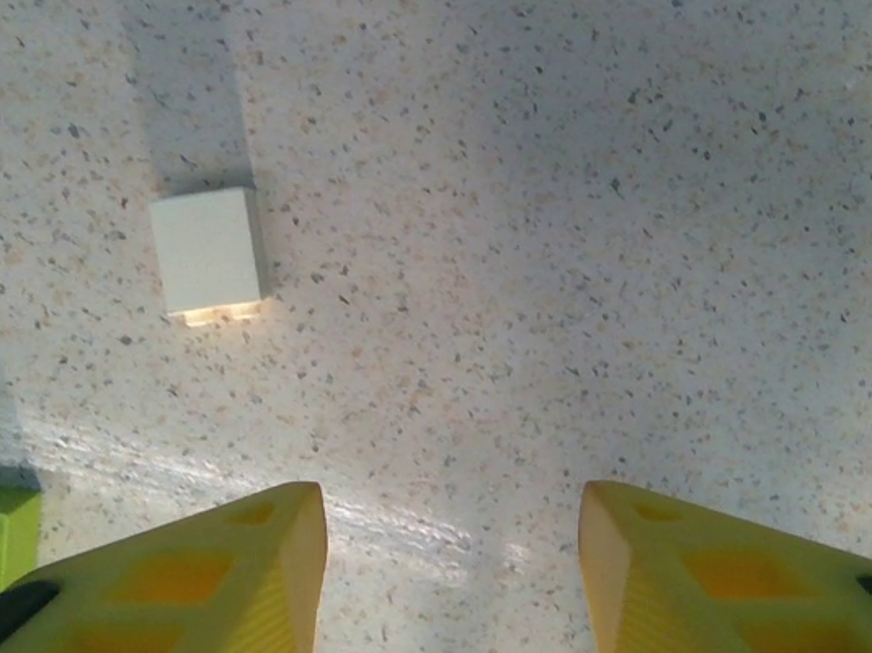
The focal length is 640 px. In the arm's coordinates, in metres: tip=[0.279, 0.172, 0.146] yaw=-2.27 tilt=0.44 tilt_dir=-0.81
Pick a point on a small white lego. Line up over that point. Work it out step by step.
Small white lego: at (208, 255)
Where the gripper would land: (430, 367)
Gap right in the picture ≈ -0.073 m
Gap up in the picture ≈ 0.040 m
Picture right, in the arm's axes = (cos(yaw), sin(yaw)) = (cos(-2.27), sin(-2.27)) = (-0.644, -0.765)
Picture up, in the arm's axes = (-sin(yaw), cos(yaw)) = (0.765, -0.644)
Move = gap right × picture right + gap up × picture up = -0.073 × (-0.644, -0.765) + 0.040 × (0.765, -0.644) = (0.078, 0.030) m
Target = tip + move = (0.279, 0.172) + (0.078, 0.030) = (0.357, 0.202) m
Length of the move = √(0.078² + 0.030²) = 0.084 m
Lined up before the move (within 0.02 m)? 0.084 ≥ 0.02, so no
